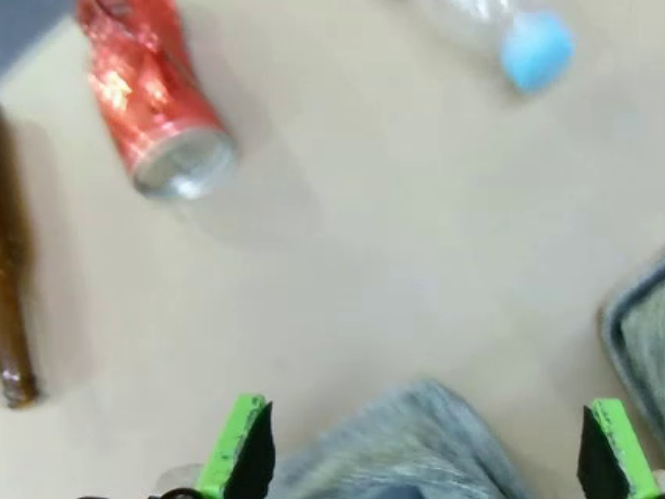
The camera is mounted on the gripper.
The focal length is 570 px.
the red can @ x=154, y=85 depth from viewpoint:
25.3 cm
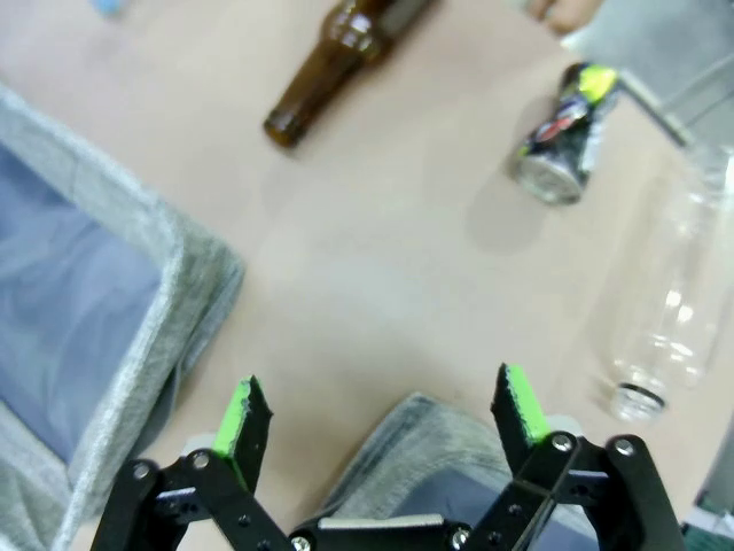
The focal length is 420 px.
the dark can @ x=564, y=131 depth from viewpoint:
24.2 cm
